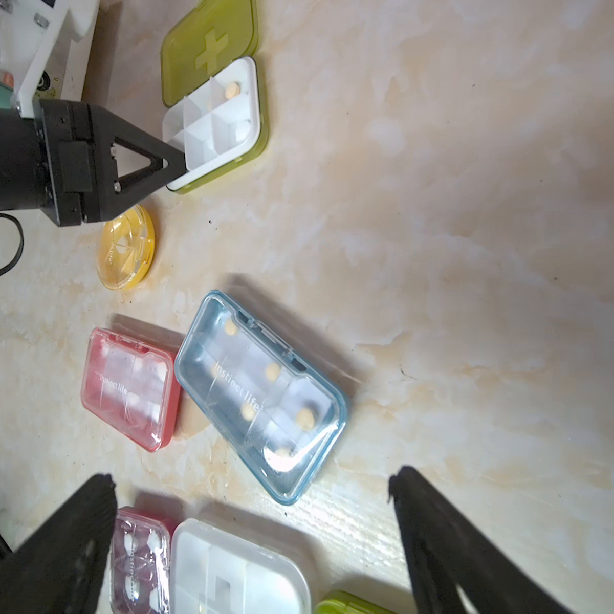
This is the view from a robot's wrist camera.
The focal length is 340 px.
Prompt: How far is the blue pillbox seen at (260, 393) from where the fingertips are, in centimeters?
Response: 11.0 centimetres

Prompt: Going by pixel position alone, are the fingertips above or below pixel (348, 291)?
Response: below

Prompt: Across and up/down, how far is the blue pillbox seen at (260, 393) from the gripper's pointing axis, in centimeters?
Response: 0.1 centimetres to the right, then 5.0 centimetres down

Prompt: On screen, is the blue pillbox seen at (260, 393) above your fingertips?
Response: yes

